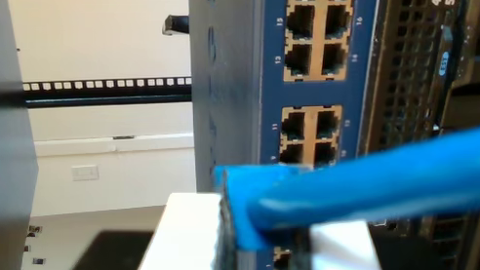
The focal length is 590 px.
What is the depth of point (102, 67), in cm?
287.7
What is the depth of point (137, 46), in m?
2.87
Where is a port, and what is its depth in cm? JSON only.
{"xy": [301, 18], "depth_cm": 23.0}
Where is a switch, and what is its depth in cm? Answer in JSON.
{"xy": [82, 173], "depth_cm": 316.5}
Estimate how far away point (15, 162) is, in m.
0.53
